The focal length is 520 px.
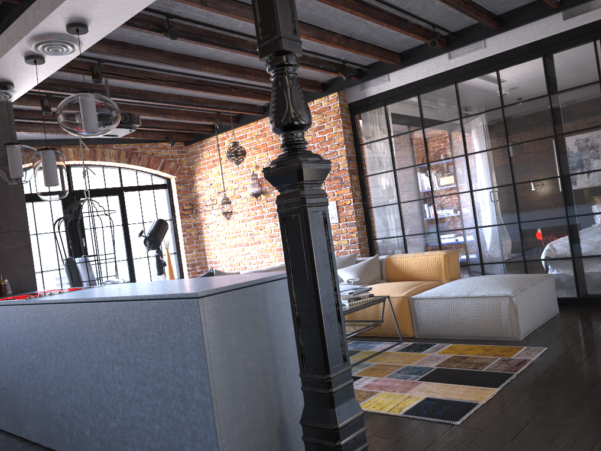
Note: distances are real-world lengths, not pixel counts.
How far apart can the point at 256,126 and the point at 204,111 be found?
706 mm

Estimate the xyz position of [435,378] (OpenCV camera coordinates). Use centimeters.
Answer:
(83, 94, 321)

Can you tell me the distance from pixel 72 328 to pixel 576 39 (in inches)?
181

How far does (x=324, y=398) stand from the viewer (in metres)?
1.92

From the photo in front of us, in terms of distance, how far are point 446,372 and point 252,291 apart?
5.72 ft

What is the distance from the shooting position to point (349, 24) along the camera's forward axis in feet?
14.8

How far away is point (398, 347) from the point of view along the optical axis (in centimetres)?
410

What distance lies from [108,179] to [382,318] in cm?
4264

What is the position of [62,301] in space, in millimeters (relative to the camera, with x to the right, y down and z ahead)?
(-1206, 383, 2651)

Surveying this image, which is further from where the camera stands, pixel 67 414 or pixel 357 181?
pixel 357 181

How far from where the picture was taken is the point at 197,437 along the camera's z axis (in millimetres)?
1989

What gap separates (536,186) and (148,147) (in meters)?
5.33

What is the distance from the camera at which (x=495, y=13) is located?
4759mm

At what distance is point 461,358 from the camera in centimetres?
356

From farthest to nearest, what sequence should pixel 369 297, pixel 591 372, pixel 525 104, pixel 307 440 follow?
pixel 525 104 → pixel 369 297 → pixel 591 372 → pixel 307 440

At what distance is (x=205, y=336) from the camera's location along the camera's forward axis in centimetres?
192

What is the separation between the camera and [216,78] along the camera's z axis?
5468mm

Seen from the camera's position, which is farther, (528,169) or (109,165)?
(109,165)

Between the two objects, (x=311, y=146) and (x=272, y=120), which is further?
(x=311, y=146)

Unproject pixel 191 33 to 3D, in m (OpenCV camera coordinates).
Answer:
(-0.85, -1.49, 4.08)

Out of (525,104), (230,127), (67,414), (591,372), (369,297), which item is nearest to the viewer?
(67,414)

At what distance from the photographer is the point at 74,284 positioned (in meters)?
5.69

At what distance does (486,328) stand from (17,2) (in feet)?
12.6
